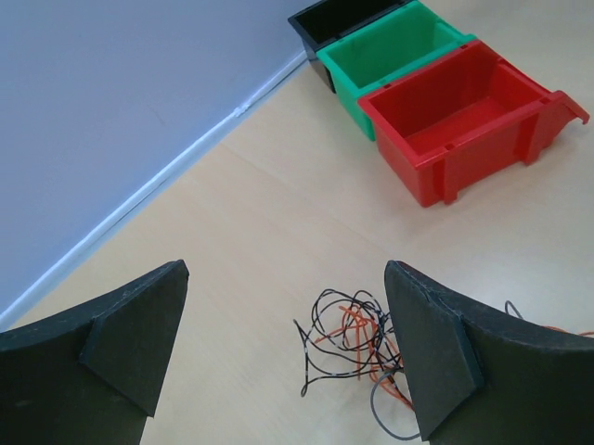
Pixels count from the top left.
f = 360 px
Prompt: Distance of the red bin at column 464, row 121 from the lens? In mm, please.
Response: 419 millimeters.

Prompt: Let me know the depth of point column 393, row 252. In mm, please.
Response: 361 millimeters.

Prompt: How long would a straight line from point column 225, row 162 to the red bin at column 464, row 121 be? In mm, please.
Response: 318 millimeters.

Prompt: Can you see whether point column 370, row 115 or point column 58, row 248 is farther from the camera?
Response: Point column 58, row 248.

